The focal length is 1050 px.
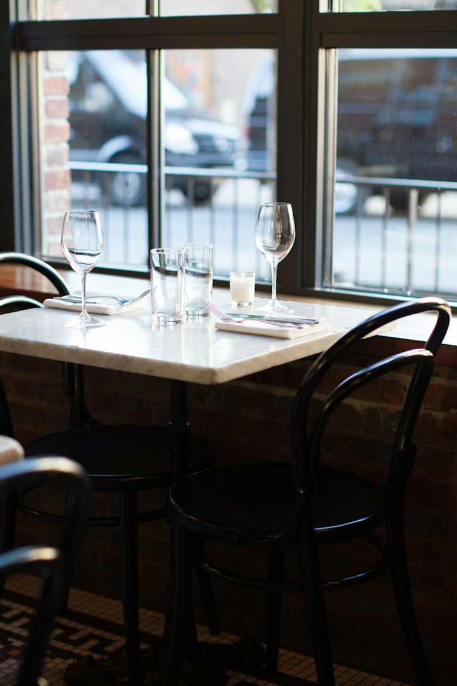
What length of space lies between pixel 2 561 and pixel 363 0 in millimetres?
2198

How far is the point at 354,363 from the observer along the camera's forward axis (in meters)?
2.31

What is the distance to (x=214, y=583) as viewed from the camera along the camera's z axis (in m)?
2.58

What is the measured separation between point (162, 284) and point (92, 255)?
155 mm

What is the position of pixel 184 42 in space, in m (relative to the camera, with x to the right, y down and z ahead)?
(-0.12, -0.80, 2.80)

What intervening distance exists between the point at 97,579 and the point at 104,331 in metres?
1.04

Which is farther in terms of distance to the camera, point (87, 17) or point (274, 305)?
point (87, 17)

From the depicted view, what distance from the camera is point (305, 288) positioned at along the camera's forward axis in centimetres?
272

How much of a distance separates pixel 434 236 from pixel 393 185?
1679 millimetres

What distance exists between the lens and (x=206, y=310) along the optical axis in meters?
2.15

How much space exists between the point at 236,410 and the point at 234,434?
6 centimetres

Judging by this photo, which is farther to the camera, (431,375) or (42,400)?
(42,400)

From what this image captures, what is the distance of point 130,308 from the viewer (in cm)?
224

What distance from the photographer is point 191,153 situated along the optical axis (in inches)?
355

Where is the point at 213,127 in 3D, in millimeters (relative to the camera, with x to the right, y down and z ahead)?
(-132, -1877, 9192)

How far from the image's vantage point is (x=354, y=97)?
2.82m

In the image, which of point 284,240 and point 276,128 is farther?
point 276,128

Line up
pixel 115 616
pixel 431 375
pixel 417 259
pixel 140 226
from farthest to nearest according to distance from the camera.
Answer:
pixel 140 226 → pixel 417 259 → pixel 115 616 → pixel 431 375

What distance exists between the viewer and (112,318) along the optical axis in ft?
7.15

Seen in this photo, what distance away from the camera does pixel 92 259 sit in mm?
2123

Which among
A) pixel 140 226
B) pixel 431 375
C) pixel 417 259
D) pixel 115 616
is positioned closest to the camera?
pixel 431 375

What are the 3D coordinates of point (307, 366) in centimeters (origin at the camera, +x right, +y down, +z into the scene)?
(18, 5, 237)

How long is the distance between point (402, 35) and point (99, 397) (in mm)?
1173
